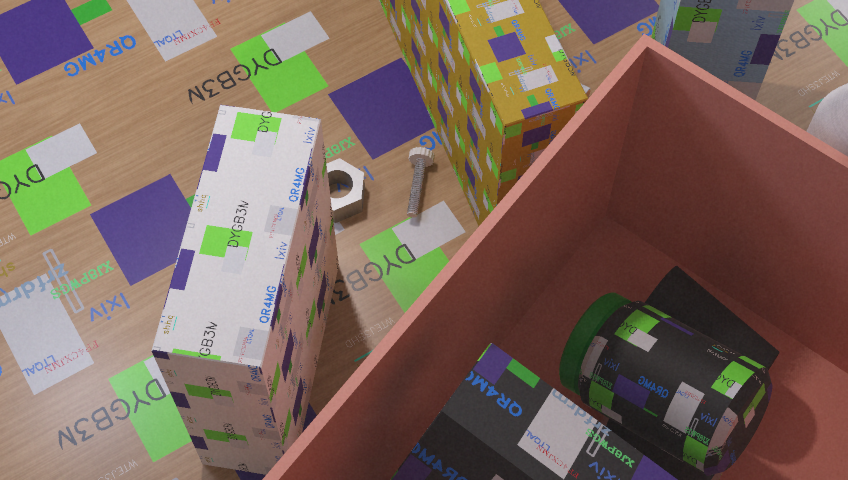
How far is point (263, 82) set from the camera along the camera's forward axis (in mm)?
1094

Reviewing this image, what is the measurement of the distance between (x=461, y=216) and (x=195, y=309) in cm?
30.6

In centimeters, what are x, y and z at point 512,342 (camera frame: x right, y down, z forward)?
(6.3, 7.3, 99.0)

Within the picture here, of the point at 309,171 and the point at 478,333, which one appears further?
the point at 478,333

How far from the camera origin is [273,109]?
1.08m

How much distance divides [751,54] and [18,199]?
0.55 meters

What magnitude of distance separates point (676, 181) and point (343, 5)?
33.9cm

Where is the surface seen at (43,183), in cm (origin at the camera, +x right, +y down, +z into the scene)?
(-28.8, -4.3, 105.2)

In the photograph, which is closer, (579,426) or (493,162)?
(579,426)

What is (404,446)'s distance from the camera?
0.92 m

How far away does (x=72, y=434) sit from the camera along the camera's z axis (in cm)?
96.2

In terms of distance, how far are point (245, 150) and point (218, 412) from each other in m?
0.16

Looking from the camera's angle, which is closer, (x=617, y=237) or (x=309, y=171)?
(x=309, y=171)

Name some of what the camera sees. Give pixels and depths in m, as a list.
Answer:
- box [251,289]: 0.789 m

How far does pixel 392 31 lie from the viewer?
111.6 centimetres

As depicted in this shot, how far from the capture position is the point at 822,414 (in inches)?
38.01

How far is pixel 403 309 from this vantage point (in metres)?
1.00

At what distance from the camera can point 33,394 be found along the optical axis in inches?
38.39
